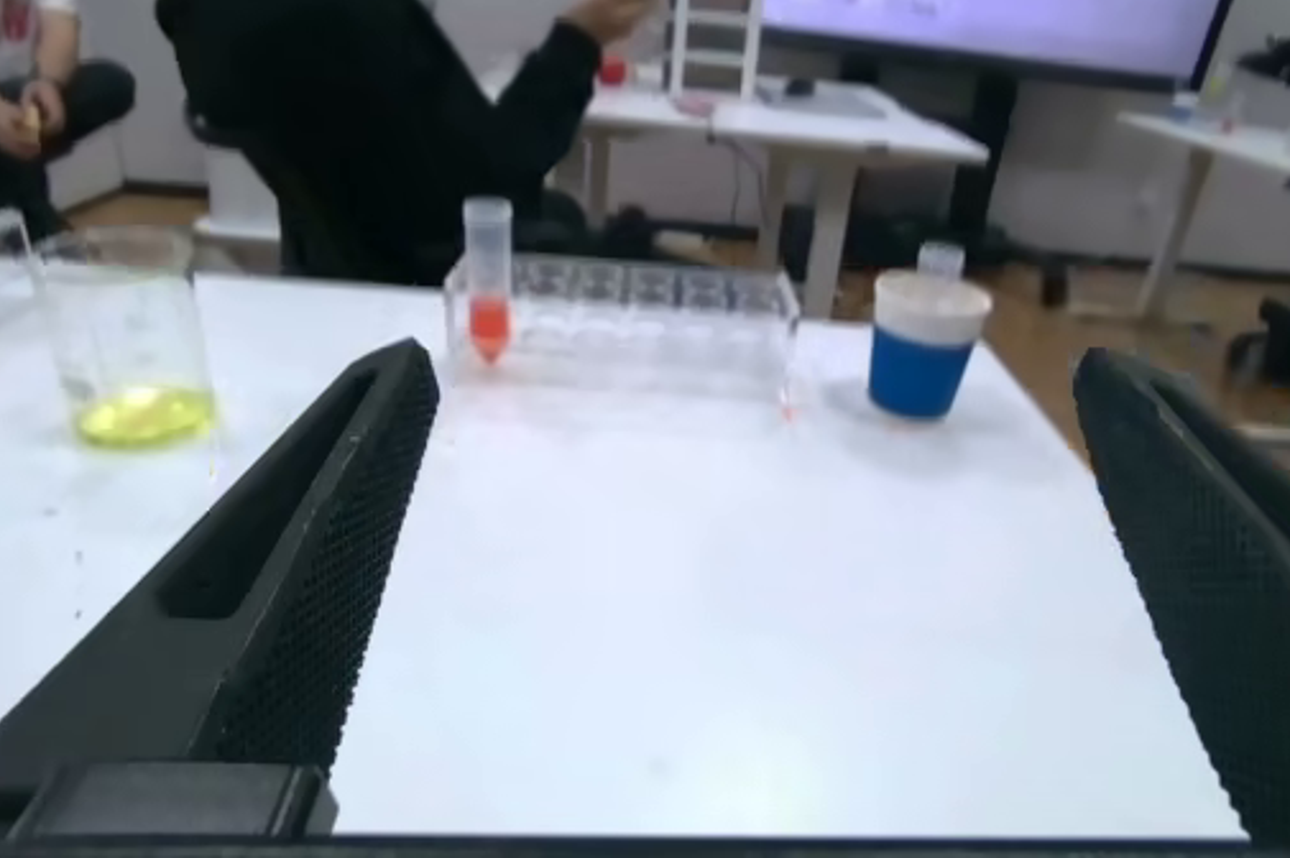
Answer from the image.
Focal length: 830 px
How long is the cup at [936, 307] from one end to the other in mm? -> 100 mm or so.
What does the cup at [936, 307] measure across in mm? -> I'd say 63 mm.
Camera-to-cup at [936, 307] range in mm? -> About 575 mm from the camera.
